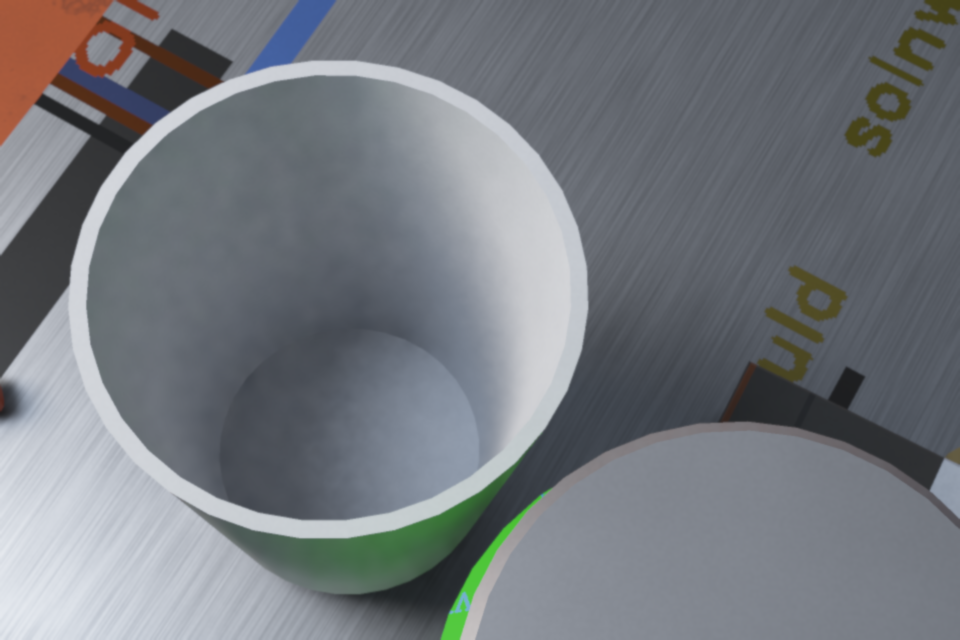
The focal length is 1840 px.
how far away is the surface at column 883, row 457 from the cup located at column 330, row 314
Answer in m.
0.124

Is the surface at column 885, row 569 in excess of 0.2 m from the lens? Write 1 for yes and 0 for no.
1

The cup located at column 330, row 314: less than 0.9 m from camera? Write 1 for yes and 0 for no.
1

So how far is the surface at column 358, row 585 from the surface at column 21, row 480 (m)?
0.082

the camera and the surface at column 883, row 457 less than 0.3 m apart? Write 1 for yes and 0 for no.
0

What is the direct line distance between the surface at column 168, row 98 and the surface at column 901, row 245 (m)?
0.178

